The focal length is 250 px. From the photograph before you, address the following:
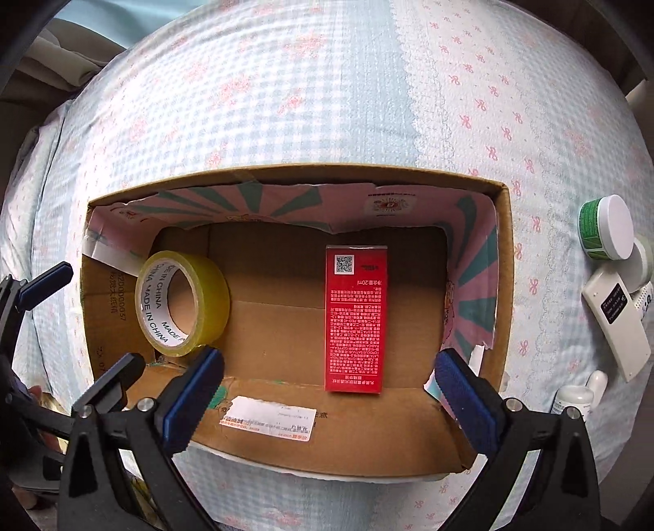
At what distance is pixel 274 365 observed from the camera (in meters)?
0.198

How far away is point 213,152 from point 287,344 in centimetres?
20.0

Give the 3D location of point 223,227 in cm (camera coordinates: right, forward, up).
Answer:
(-9.1, 20.4, 3.9)

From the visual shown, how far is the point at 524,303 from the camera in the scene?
180 millimetres

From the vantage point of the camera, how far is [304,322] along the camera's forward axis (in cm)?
19.8

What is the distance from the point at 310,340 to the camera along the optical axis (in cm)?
19.7

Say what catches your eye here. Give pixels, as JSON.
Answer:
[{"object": "red carton", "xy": [354, 319]}]

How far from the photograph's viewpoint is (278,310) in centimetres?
20.1

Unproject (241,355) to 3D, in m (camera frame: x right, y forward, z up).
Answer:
(-0.075, 0.201, -0.071)

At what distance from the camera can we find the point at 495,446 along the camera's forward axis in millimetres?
51

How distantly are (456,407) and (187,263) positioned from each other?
0.194 metres

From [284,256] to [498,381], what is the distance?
0.173 m

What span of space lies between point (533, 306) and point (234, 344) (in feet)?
0.913

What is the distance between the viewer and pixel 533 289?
0.180 metres

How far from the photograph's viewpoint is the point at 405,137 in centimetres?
20.1
